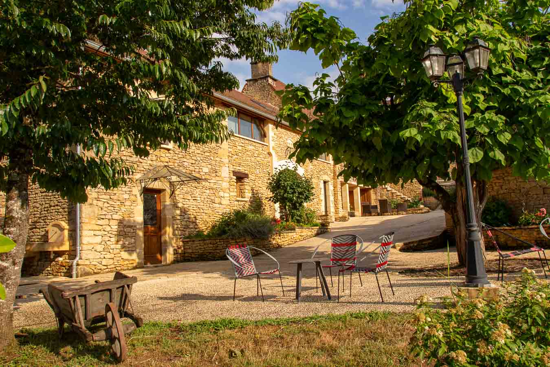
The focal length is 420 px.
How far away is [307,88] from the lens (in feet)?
22.2

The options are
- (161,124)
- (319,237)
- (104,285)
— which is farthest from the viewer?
(319,237)

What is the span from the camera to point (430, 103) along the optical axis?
548 centimetres

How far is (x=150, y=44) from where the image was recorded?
14.2 ft

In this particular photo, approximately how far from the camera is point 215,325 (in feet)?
14.2

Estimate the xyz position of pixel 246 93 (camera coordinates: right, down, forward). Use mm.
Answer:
(-1525, -4749, 22438)

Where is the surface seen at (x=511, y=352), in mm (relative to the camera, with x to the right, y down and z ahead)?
(1152, 822, 2062)

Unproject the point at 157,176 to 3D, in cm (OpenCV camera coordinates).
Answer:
(-318, -19, 1141)

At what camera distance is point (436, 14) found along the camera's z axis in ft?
17.0

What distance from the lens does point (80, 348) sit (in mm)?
3861

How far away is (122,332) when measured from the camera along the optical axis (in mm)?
3516

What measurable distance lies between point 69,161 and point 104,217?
6.71 metres

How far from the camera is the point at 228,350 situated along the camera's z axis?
11.7 ft

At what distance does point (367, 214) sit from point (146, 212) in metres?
15.2

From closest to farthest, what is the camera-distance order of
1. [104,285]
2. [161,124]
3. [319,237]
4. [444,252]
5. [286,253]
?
[104,285], [161,124], [444,252], [286,253], [319,237]

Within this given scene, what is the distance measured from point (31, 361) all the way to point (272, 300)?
2831 mm

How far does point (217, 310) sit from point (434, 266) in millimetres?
4603

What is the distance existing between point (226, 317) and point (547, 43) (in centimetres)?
583

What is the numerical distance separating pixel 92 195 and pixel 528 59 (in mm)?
9312

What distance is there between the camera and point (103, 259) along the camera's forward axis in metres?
10.3

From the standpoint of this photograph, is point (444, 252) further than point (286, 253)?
No

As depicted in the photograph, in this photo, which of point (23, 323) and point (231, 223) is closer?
point (23, 323)

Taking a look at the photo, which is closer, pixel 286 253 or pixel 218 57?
pixel 218 57
